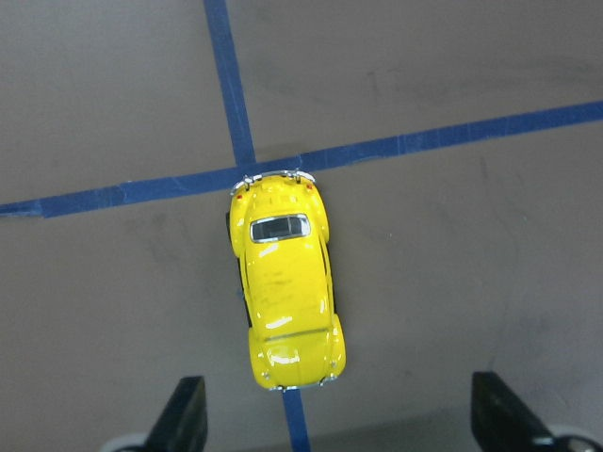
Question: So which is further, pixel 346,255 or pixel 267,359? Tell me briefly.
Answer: pixel 346,255

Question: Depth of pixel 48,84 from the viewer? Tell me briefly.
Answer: Close to 0.204 meters.

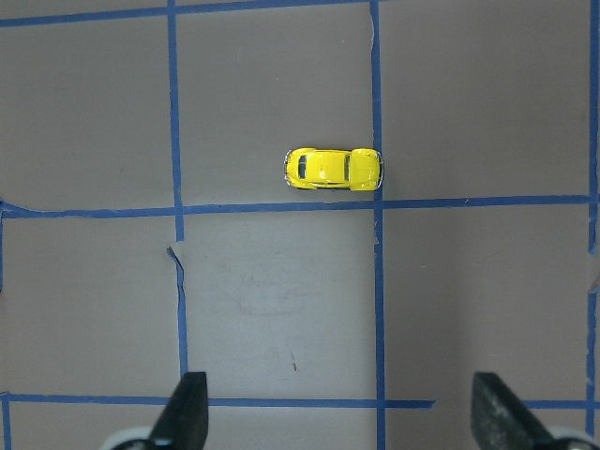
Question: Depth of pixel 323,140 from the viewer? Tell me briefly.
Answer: Close to 0.511 meters.

